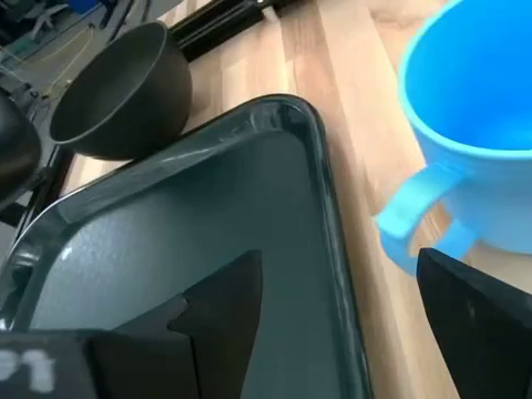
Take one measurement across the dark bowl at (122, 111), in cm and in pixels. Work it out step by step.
Actual span ≈ 12.3 cm
Opposite edges: (80, 152), (180, 52)
Span in the image = √((180 − 80)² + (152 − 52)²) = 141 px
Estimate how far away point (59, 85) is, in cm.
318.3
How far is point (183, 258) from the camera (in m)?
0.270
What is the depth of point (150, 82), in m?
0.290
